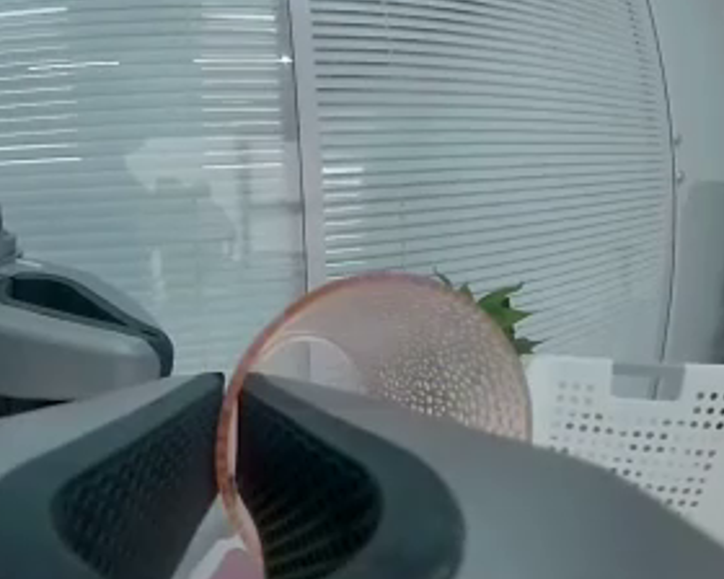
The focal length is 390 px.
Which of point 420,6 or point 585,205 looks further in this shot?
point 585,205

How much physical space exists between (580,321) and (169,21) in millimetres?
1030

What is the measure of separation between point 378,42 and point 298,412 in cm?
63.9

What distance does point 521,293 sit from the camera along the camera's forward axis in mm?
815

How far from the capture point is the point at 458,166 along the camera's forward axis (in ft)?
2.251

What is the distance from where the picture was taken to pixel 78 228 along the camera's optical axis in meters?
0.446

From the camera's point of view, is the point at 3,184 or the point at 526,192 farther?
the point at 526,192

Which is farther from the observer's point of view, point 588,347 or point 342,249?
point 588,347

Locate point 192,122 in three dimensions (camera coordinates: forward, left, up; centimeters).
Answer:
(47.9, 23.3, 23.2)

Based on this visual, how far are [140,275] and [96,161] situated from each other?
7.02 inches

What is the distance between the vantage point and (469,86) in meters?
0.665

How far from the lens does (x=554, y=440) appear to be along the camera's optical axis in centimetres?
47.6

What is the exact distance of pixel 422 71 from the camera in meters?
0.617

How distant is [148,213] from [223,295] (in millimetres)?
166

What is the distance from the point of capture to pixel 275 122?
0.531 meters

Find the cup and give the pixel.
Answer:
[412, 347]

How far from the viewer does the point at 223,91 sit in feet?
1.597

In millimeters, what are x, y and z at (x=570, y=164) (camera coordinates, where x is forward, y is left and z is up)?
(816, -458, 243)
